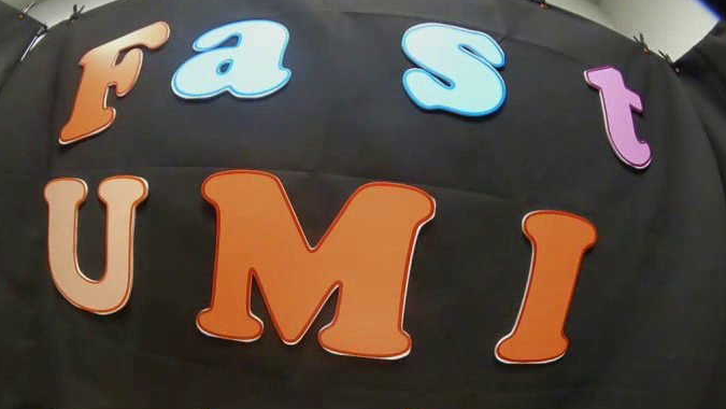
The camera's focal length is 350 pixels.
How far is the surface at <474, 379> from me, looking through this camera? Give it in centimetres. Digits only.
47.7
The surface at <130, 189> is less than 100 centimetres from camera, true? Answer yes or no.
Yes
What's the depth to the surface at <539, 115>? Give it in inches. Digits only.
22.6
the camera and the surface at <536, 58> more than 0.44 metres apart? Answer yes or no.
Yes
